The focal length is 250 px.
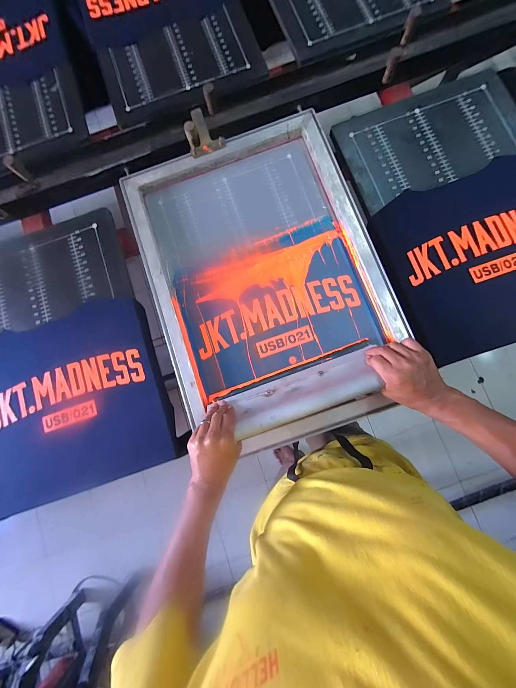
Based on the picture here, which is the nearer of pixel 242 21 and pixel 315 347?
pixel 315 347

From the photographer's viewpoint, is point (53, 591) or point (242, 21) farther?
point (53, 591)

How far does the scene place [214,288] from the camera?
0.547 meters

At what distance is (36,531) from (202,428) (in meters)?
1.587

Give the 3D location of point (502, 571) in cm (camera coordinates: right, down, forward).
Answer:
(17.7, 16.5, 18.0)

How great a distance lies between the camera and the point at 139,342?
54.0 cm

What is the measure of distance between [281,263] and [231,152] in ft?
0.911

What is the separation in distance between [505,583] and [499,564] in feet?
0.046

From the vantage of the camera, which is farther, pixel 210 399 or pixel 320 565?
pixel 210 399

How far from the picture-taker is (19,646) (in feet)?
3.596

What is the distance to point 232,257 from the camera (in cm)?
55.1

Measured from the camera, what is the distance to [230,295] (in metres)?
0.540

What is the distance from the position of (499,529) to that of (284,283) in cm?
145.3

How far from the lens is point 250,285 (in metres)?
0.539

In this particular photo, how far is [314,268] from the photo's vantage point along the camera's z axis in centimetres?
53.5

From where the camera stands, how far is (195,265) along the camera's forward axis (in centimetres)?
55.7

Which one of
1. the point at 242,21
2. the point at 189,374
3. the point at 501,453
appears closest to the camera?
the point at 501,453

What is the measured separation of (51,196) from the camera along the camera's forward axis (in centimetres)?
63.3

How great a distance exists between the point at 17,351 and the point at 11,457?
0.227 m

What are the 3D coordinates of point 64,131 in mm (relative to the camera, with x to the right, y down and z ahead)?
(-480, -527, 615)

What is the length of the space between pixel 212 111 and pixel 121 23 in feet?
1.296

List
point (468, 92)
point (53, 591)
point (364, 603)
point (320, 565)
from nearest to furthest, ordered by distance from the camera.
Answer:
point (364, 603) < point (320, 565) < point (468, 92) < point (53, 591)

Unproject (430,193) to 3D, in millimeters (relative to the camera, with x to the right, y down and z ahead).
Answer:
(373, -327, 538)
